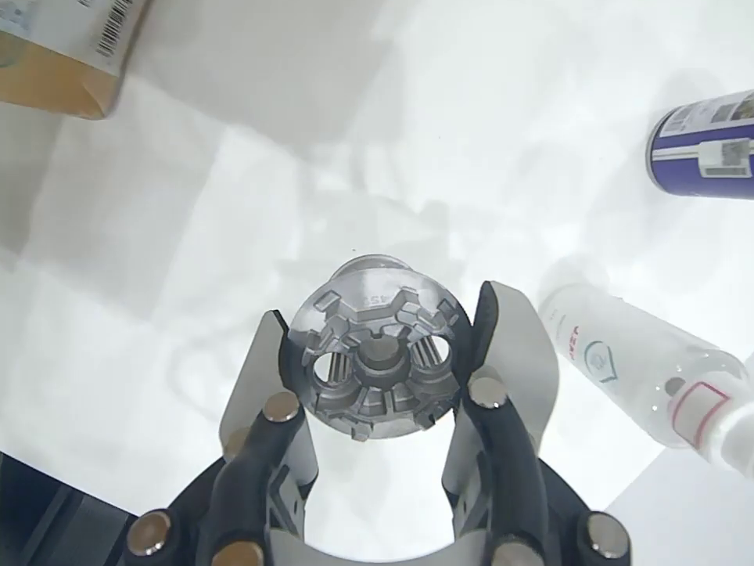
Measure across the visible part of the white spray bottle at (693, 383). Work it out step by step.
Real span ≈ 3.8 cm
Endpoints: (662, 444), (713, 345)
Span in the image = √((713 − 662)² + (444 − 345)²) = 111 px
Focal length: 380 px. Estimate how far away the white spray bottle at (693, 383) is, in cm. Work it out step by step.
Depth = focal length × real span / span in the image = 380 × 3.8 / 111 = 13.0 cm
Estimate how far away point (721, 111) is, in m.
0.14
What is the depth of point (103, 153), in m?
0.18
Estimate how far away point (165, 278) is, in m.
0.20
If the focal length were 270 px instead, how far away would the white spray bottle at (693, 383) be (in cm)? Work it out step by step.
Depth = focal length × real span / span in the image = 270 × 3.8 / 111 = 9.2 cm
